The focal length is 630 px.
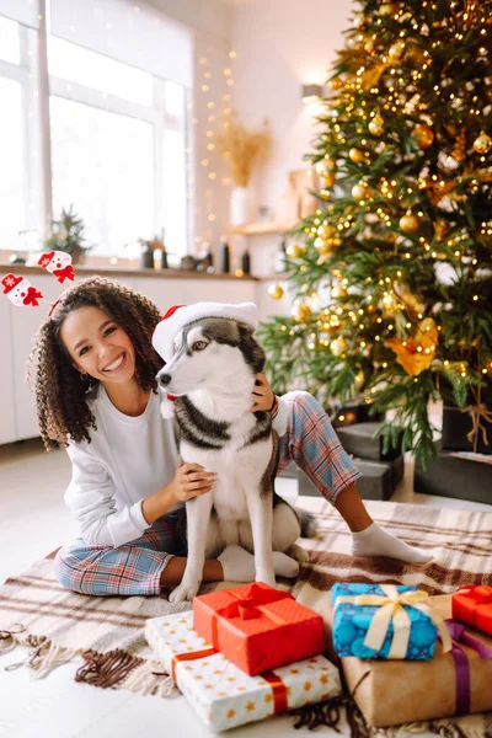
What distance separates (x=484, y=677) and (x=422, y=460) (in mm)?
1275

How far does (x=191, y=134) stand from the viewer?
5082 mm

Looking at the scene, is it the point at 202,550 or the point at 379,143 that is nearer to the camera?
the point at 202,550

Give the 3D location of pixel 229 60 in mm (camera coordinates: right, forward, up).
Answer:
(-141, 5371, 2616)

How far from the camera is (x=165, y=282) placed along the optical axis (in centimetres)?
397

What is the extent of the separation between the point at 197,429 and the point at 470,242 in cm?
139

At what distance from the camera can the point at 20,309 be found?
3076 millimetres

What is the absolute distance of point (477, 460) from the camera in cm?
234

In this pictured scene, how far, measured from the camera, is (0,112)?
12.1 feet

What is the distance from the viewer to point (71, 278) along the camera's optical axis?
167 centimetres

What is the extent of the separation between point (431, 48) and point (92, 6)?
2.66 m

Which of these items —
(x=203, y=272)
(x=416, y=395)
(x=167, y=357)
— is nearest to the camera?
(x=167, y=357)

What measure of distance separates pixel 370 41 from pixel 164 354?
1800mm

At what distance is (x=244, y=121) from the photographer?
17.4 ft

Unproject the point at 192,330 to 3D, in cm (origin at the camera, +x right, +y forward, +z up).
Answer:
(-11, 132, 8)

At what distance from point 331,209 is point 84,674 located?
2009 millimetres

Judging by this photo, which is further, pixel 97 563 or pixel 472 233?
pixel 472 233

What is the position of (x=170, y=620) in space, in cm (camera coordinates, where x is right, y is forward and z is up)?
(-16, 132, -52)

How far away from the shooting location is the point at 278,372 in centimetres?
287

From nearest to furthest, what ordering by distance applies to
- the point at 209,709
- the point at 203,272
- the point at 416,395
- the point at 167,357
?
the point at 209,709 < the point at 167,357 < the point at 416,395 < the point at 203,272

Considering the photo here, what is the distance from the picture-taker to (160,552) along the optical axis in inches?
64.0

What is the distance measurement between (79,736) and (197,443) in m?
0.61

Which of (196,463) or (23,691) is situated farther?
(196,463)
